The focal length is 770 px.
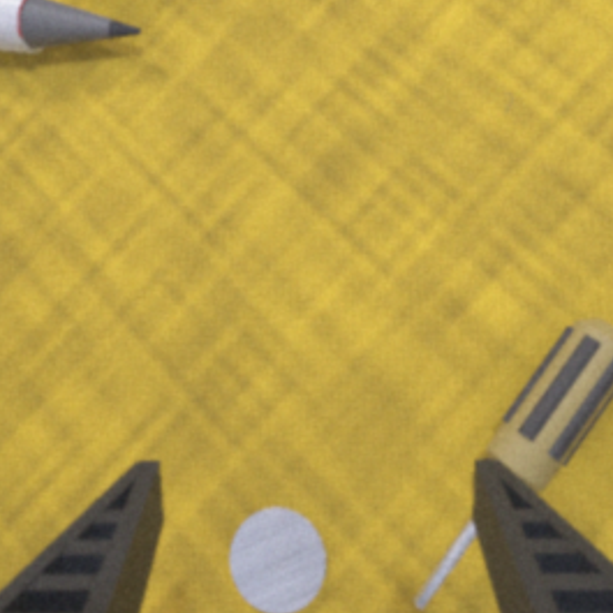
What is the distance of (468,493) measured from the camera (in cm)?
18.8

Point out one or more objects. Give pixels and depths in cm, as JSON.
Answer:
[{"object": "coin", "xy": [278, 560], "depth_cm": 19.2}, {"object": "screwdriver", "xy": [551, 417], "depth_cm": 17.1}]

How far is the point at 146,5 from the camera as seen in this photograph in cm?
21.4

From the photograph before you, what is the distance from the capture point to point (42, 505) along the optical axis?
0.206 meters

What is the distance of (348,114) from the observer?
20.0 cm

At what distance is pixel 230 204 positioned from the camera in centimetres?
20.4

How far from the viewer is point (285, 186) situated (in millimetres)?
202

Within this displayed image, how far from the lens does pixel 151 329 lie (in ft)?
0.673

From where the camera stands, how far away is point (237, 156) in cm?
20.5
